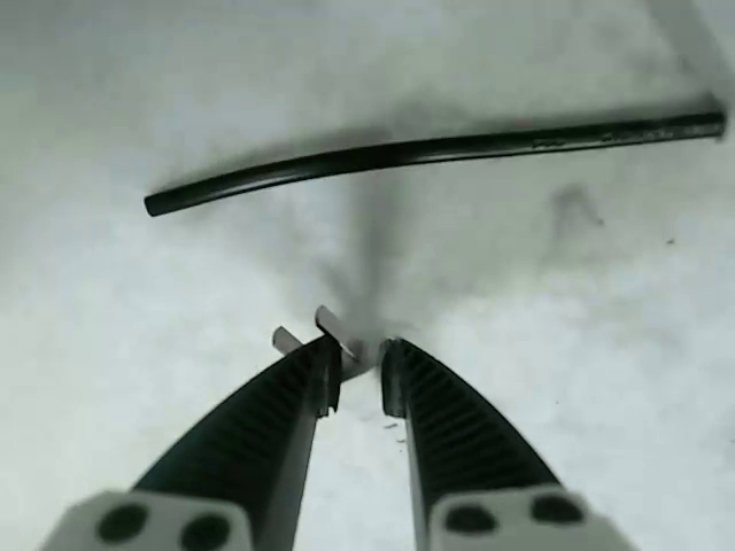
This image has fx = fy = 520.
Need to know the nearer one: the point at column 141, row 84 or the two-prong plug at column 326, row 324. The point at column 141, row 84 is in front.
Report the depth value at the point at column 198, row 172. Give it in mm. Looks like 119 millimetres.
Is the camera closer to the point at column 45, row 400 than to the point at column 404, row 494? Answer yes or no. Yes.
the depth at the point at column 20, row 245 in mm? It's 124 millimetres away.
